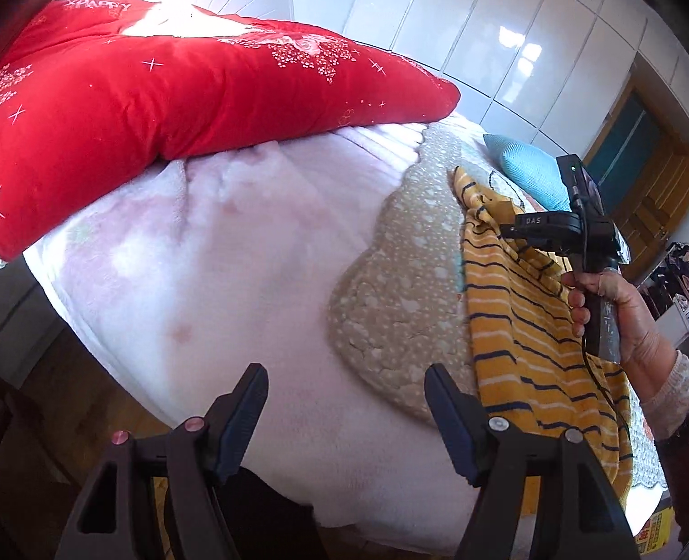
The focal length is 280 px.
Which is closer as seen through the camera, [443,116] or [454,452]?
[454,452]

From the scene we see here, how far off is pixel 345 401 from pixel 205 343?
90mm

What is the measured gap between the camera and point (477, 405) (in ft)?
0.257

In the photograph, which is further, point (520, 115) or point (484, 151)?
point (520, 115)

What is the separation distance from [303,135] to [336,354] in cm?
34.0

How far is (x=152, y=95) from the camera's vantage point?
0.151 meters

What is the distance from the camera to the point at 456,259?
0.940 ft

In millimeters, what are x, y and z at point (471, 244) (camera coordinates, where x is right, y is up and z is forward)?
(149, 43, 302)

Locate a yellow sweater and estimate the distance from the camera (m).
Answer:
(526, 334), 0.234 m

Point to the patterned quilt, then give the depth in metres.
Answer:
(395, 280), 0.229 metres

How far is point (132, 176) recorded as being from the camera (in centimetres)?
20.0

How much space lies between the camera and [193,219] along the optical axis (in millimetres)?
211

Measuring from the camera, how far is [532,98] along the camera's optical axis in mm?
1373

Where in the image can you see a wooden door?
(644,190)

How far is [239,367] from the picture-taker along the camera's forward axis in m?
0.145

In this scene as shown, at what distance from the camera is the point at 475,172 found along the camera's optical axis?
53.0 centimetres

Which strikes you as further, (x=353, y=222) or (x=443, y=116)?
(x=443, y=116)

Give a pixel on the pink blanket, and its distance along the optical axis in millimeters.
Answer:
(205, 262), 183 millimeters

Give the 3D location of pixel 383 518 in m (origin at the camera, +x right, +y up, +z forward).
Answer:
(0.022, -0.136, 0.114)

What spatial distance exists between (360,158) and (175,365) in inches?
14.69

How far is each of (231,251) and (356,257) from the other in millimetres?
103

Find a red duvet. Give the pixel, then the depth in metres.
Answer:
(168, 85), 0.162 metres
